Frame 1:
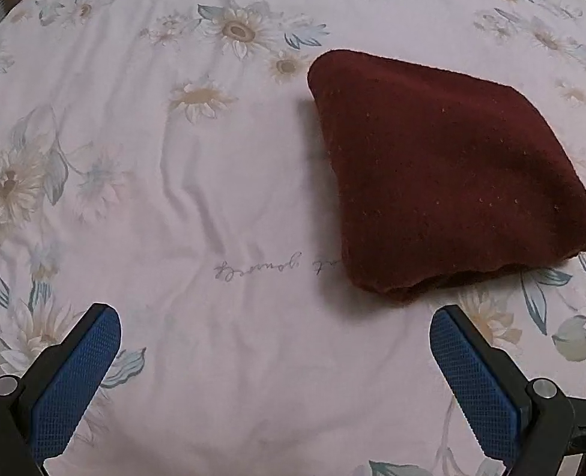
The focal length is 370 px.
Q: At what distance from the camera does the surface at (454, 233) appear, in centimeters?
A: 23.9 centimetres
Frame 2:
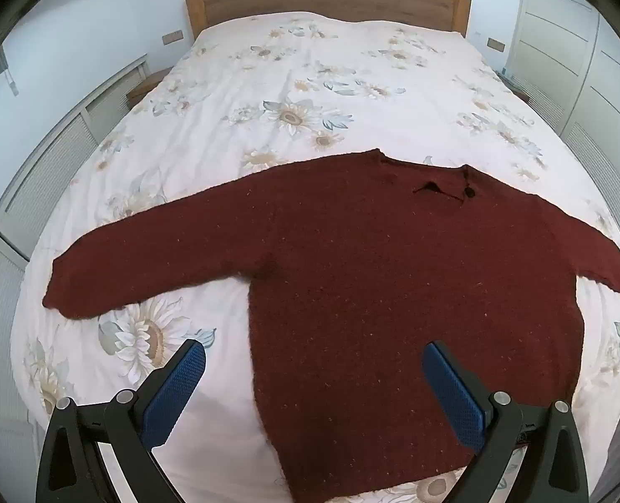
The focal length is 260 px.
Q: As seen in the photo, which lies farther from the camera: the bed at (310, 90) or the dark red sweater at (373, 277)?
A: the bed
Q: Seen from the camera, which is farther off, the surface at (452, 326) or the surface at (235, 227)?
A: the surface at (235, 227)
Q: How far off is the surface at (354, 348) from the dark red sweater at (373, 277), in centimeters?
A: 8.3 centimetres
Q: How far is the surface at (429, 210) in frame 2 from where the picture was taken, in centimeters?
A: 33.4 centimetres
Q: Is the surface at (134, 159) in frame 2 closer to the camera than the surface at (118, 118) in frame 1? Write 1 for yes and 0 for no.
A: 0
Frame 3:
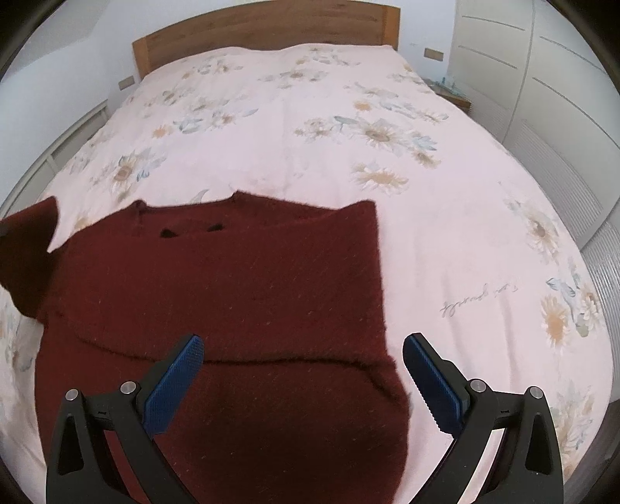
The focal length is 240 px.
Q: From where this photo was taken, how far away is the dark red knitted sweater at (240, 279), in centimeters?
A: 23.3 centimetres
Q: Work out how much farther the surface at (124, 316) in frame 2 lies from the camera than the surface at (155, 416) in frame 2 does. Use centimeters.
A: 20.7 centimetres
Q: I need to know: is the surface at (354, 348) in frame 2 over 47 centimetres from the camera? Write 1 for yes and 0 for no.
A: 0
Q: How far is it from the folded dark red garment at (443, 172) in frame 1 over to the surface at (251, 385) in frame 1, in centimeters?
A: 21.2 centimetres
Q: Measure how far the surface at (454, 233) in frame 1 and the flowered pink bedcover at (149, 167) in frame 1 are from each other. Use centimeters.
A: 28.2 centimetres
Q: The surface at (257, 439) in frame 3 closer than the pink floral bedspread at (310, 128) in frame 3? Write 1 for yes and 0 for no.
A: 1
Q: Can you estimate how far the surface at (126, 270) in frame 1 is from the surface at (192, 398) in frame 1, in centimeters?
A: 12.2 centimetres
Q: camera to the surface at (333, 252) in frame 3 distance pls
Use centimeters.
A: 23.2 centimetres
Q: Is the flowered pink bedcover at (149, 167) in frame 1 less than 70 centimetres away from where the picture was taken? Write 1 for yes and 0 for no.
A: 1
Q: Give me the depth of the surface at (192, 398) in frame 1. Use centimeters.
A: 25.1 centimetres
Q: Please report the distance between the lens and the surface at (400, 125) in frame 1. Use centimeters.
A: 27.2 centimetres
